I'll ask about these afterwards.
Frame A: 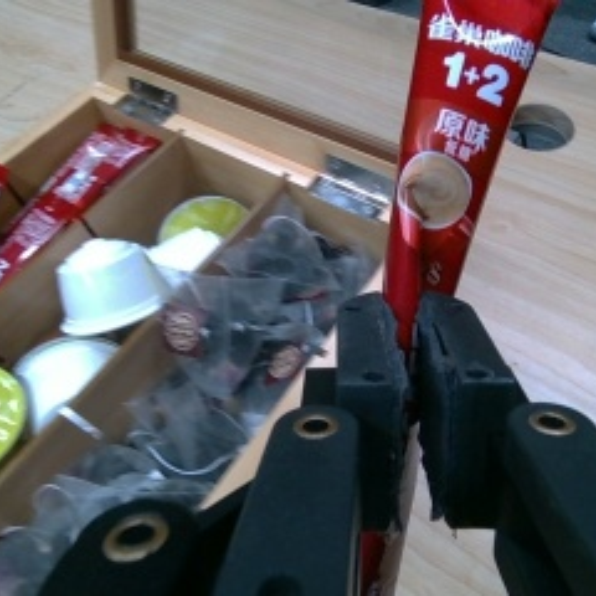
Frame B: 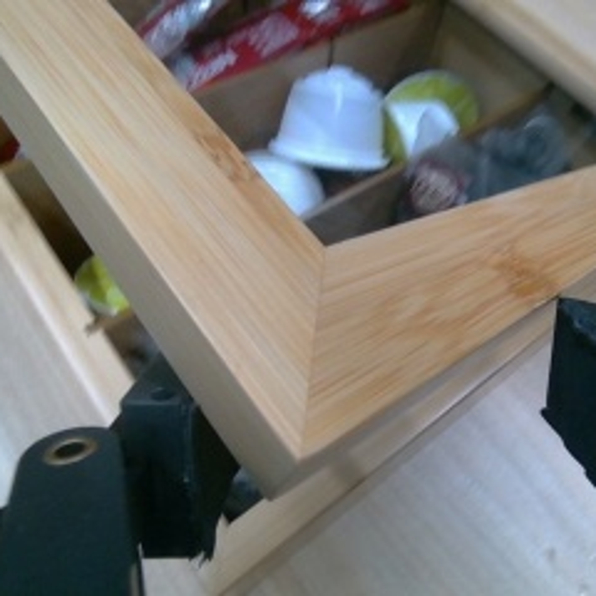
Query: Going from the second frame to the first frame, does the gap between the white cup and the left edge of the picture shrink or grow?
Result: Shrink
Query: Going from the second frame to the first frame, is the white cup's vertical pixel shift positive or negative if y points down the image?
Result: Positive
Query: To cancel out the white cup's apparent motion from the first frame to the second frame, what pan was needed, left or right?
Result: Right
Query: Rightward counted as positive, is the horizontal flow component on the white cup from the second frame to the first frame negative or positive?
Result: Negative
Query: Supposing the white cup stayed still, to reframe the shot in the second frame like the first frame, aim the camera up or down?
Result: Up
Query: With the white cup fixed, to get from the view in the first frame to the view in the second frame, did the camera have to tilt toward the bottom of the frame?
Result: Yes
